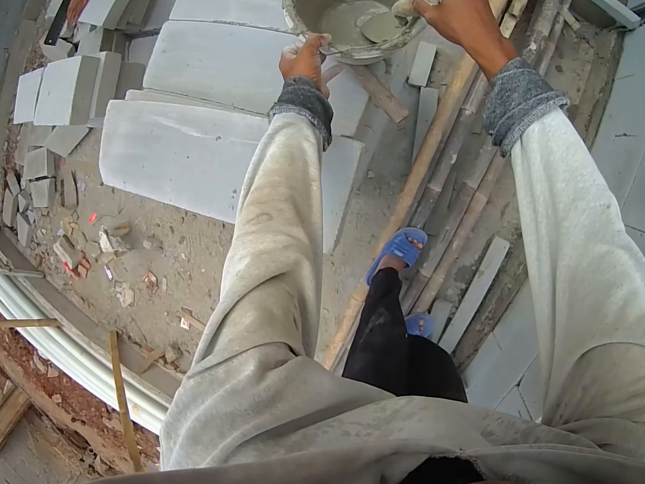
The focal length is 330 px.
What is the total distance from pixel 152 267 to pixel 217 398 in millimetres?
1909

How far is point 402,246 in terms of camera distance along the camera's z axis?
1188mm

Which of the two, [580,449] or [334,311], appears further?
[334,311]

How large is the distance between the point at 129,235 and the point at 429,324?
1721 mm

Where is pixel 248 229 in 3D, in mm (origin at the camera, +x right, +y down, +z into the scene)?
(-76, -14, 335)

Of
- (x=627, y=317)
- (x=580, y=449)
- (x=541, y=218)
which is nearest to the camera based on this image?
(x=580, y=449)

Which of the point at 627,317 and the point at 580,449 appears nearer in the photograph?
the point at 580,449

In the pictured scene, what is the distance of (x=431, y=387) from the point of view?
0.65 metres

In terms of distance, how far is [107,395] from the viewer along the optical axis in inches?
67.62

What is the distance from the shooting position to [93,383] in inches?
70.59

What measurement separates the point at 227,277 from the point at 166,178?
39.7 centimetres

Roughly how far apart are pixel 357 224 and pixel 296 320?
119.6 centimetres

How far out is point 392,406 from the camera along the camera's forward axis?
0.900 ft

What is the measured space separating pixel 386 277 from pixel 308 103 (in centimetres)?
77.4

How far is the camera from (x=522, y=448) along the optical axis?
0.13m

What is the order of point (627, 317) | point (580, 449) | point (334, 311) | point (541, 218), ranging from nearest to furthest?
point (580, 449) < point (627, 317) < point (541, 218) < point (334, 311)

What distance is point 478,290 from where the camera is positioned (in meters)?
1.32

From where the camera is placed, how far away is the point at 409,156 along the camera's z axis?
1386 mm

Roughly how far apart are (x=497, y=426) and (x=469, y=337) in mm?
1225

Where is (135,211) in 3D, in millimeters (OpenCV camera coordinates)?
(-1154, -212, 1804)

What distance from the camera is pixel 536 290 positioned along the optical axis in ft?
0.87

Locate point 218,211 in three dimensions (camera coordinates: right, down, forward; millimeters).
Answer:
(-196, -60, 603)
